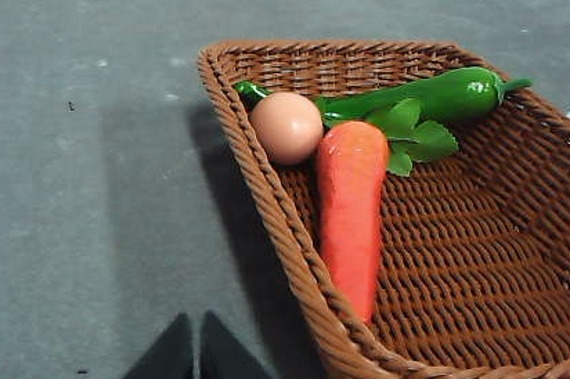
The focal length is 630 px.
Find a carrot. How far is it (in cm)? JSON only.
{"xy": [354, 151], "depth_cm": 33.4}
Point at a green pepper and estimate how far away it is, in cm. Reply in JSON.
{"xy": [458, 94], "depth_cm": 38.6}
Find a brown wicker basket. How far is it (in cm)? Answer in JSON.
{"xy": [498, 331], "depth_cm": 28.4}
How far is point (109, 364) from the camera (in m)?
0.268
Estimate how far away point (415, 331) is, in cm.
28.1
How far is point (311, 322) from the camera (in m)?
0.214
